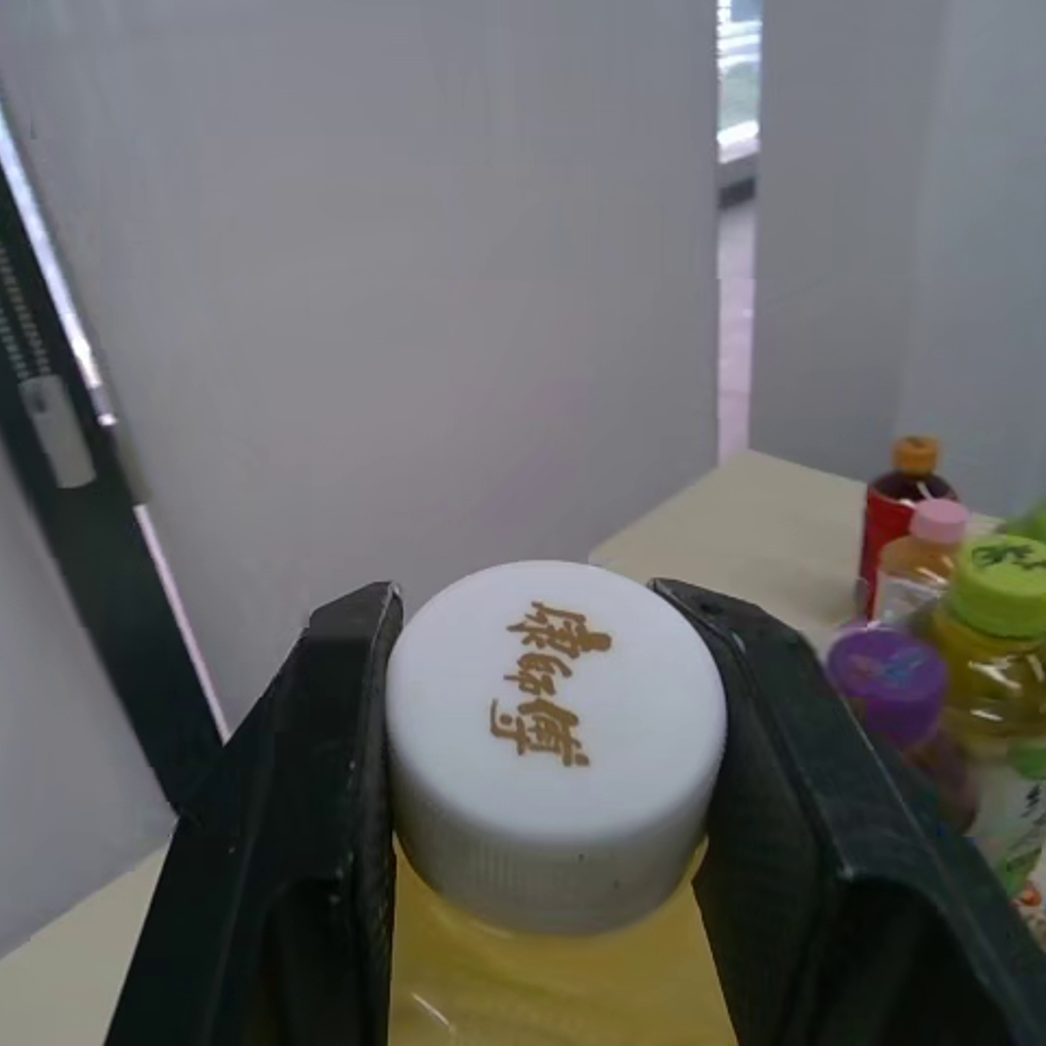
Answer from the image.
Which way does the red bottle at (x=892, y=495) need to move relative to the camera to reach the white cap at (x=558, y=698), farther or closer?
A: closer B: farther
A
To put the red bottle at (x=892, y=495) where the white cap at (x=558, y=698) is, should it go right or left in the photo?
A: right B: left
B
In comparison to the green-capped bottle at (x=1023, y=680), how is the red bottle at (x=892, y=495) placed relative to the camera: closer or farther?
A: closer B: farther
B
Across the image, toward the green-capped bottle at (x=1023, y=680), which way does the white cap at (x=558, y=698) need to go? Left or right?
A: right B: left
A
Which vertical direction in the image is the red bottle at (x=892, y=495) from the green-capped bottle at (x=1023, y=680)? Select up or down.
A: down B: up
B
